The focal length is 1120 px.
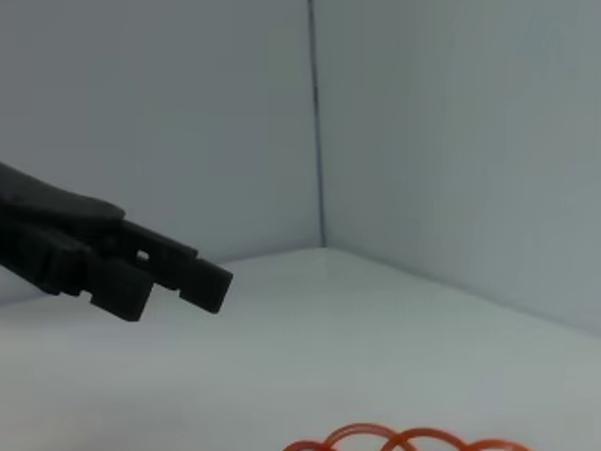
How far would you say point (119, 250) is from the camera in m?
0.460

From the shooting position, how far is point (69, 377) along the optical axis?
0.689 metres

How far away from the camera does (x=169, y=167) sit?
919 millimetres

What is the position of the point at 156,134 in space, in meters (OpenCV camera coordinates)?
(-0.117, -0.074, 0.907)

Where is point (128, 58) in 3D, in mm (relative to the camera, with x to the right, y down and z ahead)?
(-136, -132, 883)

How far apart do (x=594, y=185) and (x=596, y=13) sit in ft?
0.340

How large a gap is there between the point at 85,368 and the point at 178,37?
309mm

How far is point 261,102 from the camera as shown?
3.106ft

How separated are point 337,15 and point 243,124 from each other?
0.123 metres

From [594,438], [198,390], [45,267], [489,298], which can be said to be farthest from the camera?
[489,298]

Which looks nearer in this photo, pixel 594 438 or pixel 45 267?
pixel 45 267

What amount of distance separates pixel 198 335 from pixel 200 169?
21.3cm

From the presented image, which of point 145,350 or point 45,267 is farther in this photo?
point 145,350

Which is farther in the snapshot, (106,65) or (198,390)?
(106,65)

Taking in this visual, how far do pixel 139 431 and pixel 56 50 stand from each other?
0.366 m

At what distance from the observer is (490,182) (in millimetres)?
760

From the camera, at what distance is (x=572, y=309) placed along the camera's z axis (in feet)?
2.335

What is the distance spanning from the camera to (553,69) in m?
0.675

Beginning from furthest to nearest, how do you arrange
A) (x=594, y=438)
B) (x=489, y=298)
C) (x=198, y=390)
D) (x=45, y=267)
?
(x=489, y=298)
(x=198, y=390)
(x=594, y=438)
(x=45, y=267)

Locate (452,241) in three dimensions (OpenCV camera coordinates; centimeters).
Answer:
(11.1, 1.2, 81.9)

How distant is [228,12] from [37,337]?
0.311 meters

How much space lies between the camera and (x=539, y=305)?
0.740m

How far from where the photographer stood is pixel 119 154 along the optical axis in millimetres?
896
